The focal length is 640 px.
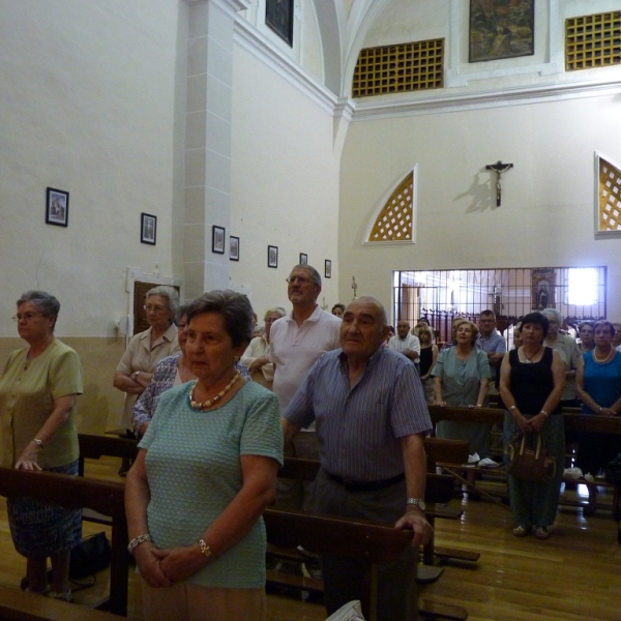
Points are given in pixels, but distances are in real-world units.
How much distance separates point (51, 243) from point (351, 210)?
6463 millimetres

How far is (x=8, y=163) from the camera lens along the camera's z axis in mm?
5453

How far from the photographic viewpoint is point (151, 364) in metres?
3.50

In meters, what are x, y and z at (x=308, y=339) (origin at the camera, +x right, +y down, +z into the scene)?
(-0.01, 0.14, 3.12)

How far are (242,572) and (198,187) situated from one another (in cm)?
644

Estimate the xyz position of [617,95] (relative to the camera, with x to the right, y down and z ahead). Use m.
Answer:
(4.72, -3.30, 9.82)

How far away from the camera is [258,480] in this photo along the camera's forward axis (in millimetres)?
1539

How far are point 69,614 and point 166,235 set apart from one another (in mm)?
5942

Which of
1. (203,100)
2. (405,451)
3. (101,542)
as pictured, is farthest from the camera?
(203,100)

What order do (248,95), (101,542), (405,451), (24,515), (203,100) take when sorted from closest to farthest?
(405,451) < (24,515) < (101,542) < (203,100) < (248,95)

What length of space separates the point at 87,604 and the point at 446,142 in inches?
373

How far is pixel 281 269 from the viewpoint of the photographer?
32.1 feet

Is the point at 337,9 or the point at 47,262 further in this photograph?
the point at 337,9

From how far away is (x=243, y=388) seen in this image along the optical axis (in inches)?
65.2

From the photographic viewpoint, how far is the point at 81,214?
20.3 feet

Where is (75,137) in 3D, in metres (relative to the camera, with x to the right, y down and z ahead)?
(-2.25, -1.66, 6.11)

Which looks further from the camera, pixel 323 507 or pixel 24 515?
pixel 24 515

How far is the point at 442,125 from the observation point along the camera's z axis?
35.5ft

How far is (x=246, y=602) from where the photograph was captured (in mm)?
1562

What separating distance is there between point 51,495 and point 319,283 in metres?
1.54

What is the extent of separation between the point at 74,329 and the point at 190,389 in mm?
4829

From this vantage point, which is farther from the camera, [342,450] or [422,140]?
[422,140]

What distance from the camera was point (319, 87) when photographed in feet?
34.8
